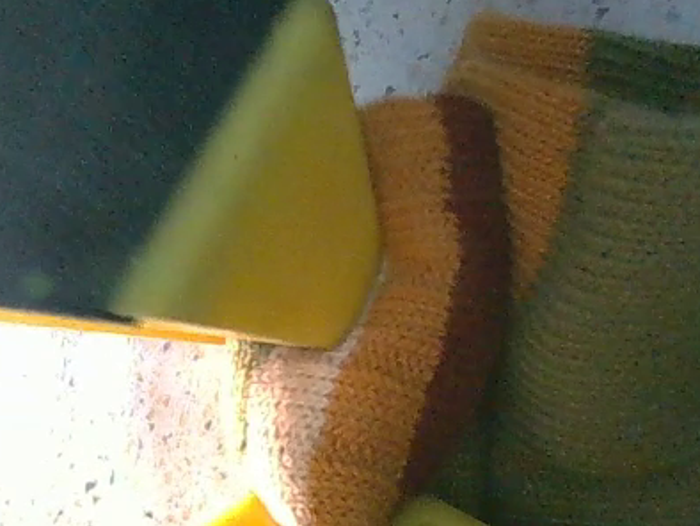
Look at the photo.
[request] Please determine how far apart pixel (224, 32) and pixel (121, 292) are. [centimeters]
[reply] about 2.4 cm
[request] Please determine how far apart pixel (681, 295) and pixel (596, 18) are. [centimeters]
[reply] about 5.2 cm
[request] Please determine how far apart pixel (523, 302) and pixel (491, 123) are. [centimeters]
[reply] about 2.5 cm
